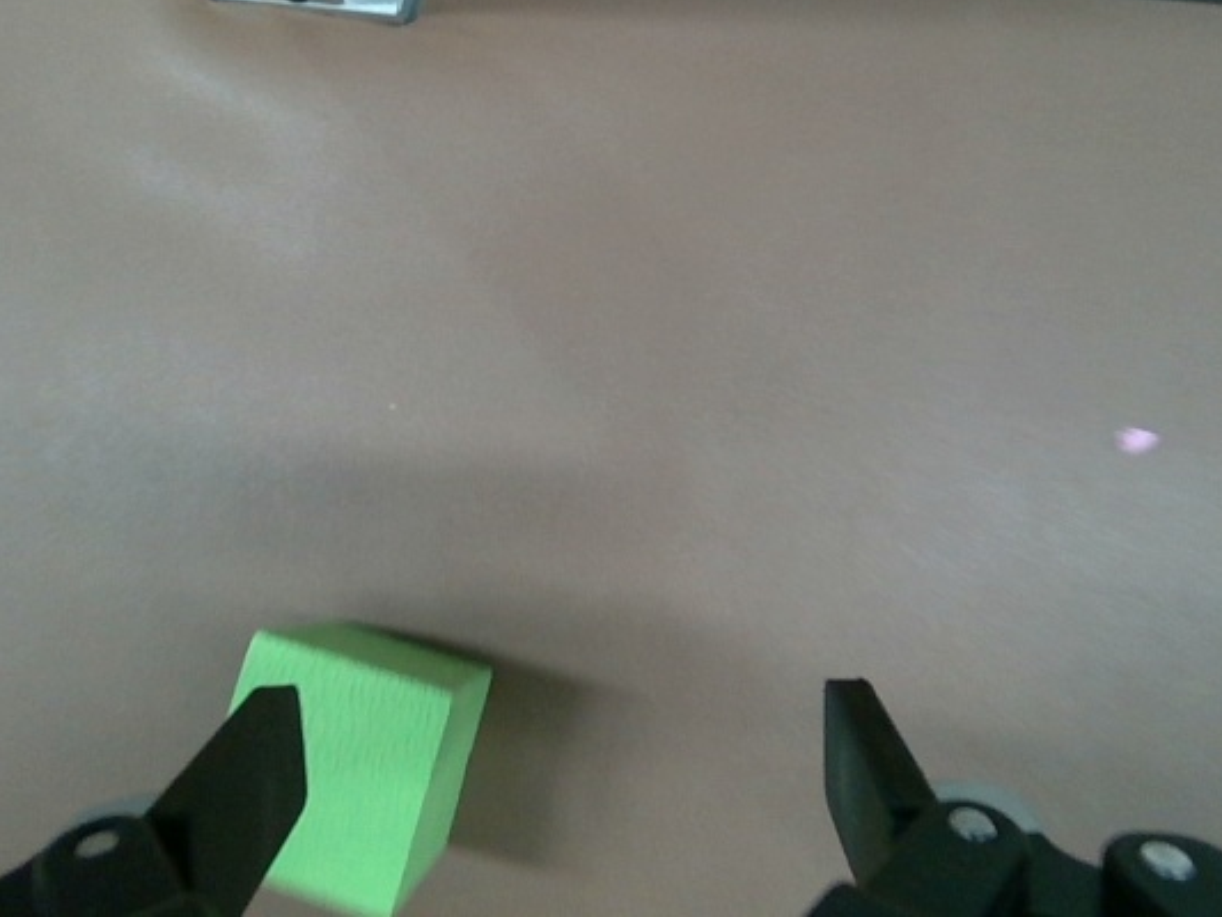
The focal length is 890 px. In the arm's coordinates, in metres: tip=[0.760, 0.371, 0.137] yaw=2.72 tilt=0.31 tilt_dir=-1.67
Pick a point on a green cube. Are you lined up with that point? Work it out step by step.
Green cube: at (393, 709)
Spot straight below the gripper: (631, 620)
Error right in the picture ≈ -0.061 m
Error up in the picture ≈ -0.018 m
Picture right, in the arm's axes = (cos(yaw), sin(yaw)) = (cos(2.72), sin(2.72)) = (-0.912, 0.409)
Picture up, in the arm's axes = (-sin(yaw), cos(yaw)) = (-0.409, -0.912)
Move = error right * picture right + error up * picture up = -0.061 * (-0.912, 0.409) + (-0.018) * (-0.409, -0.912) = (0.063, -0.009) m
Goal = tip + move = (0.760, 0.371) + (0.063, -0.009) = (0.823, 0.362) m
Length of the move = sqrt(0.063^2 + (-0.009)^2) = 0.064 m
Lined up (within 0.02 m)? 0.064 >= 0.02, so no
